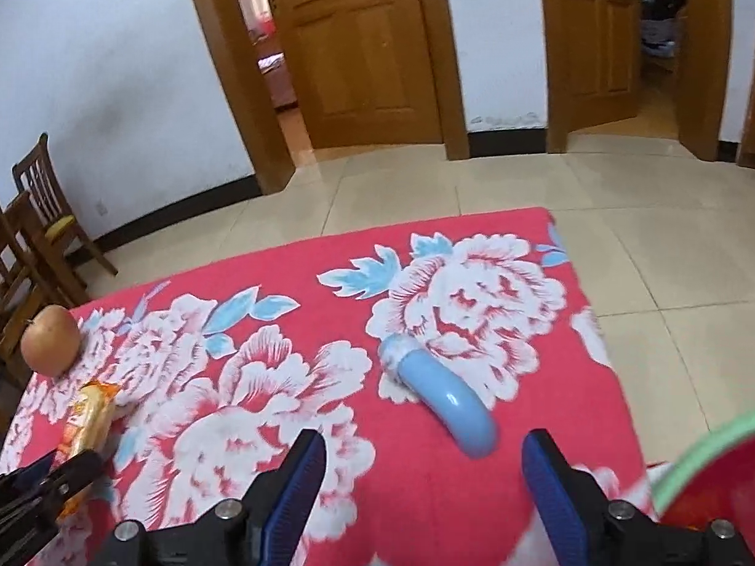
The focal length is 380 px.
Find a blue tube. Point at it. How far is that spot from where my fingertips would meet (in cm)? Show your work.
Where the fingertips would meet: at (425, 443), depth ≈ 12.9 cm
Blue tube: at (472, 426), depth ≈ 14.9 cm
Ahead = object depth − fingertip depth = 14.9 − 12.9 = 2.0 cm
Right of the fingertips ≈ 1.9 cm
Down from the fingertips ≈ -0.1 cm
Straight-line distance = √(ahead² + right² + down²) = √(2.0² + 1.9² + (-0.1)²) = 2.8 cm
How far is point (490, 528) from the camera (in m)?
0.135
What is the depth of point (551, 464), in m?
0.096
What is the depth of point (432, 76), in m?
1.387
